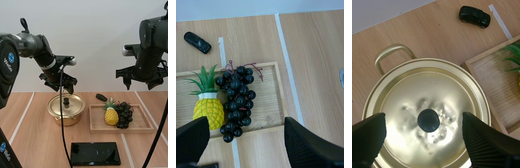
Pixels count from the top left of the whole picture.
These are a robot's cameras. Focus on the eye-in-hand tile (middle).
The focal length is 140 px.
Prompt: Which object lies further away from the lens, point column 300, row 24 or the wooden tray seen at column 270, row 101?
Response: point column 300, row 24

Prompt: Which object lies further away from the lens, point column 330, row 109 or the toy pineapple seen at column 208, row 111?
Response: point column 330, row 109

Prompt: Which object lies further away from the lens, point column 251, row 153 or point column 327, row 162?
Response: point column 251, row 153

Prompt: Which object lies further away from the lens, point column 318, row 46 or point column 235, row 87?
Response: point column 318, row 46

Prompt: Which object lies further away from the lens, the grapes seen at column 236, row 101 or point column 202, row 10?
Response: point column 202, row 10

